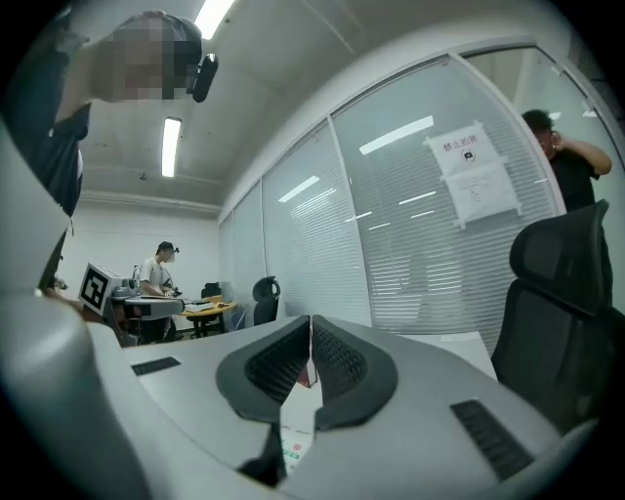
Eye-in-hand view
1. Camera distance of the surface at <295, 121> in feet?
4.3 feet
2. Is the surface at <240, 272> at less than 5 feet from the camera? Return a boolean.
false
3. What depth would a depth sensor at the camera report for the surface at <403, 297> in feet?
2.2 feet
4. hey which is further back, the surface at <354, 320> or the surface at <186, 151>
the surface at <186, 151>
5. Distance of the surface at <260, 320> from the lens in feet?
2.8 feet
6. Let me know the depth of the surface at <297, 241>. Measure in feet.
4.0 feet
